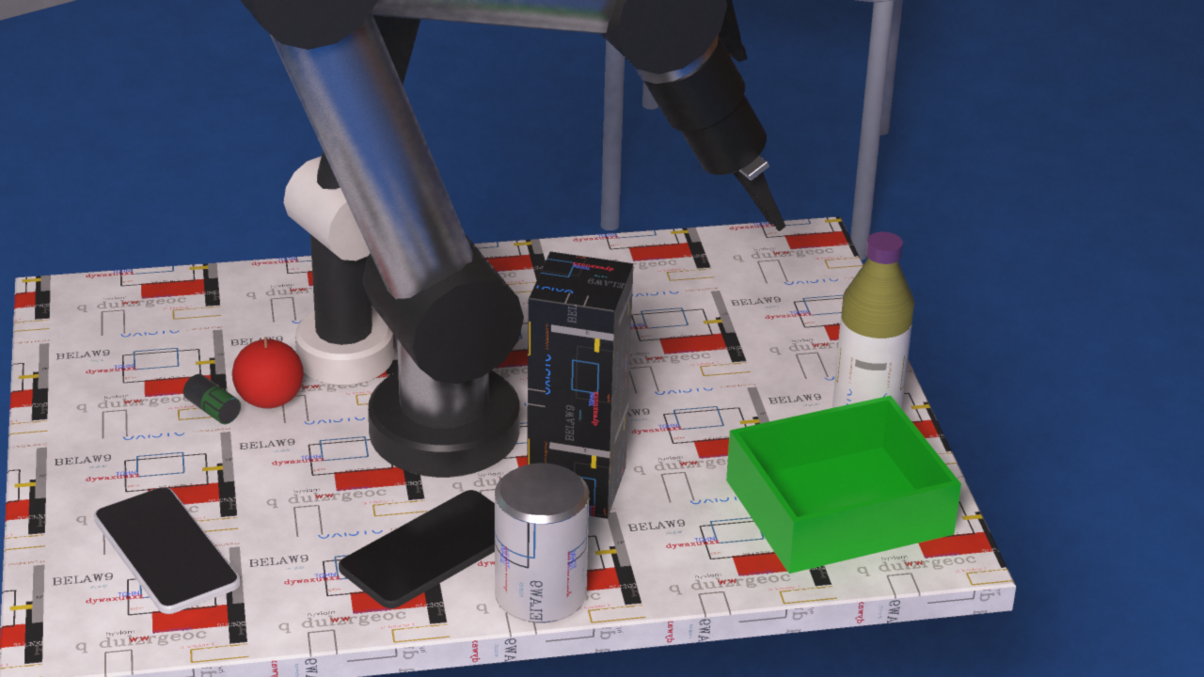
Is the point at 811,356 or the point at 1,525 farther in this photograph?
the point at 1,525

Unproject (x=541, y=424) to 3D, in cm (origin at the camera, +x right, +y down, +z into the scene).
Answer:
(-5.0, 7.1, 198.6)

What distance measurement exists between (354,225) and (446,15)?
0.925ft

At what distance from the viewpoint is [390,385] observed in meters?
2.12

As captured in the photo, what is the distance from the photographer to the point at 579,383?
195.3cm

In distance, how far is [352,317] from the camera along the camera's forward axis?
2.15 meters

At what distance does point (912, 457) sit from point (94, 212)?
6.383 ft

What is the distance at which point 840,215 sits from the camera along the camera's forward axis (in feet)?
12.21

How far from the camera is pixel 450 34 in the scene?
417.4cm

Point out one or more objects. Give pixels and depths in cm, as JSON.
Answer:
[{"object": "phone", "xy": [166, 550], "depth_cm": 196.9}]

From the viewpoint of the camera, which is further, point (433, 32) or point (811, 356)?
point (433, 32)

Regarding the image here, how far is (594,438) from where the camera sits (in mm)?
1982

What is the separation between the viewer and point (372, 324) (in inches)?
86.09

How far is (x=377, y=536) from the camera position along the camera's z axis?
6.571ft

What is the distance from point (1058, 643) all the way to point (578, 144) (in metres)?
1.31

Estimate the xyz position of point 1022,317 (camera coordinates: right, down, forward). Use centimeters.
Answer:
(61.2, -3.1, 350.6)

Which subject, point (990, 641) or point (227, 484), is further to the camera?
point (990, 641)

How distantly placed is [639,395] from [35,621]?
0.58m
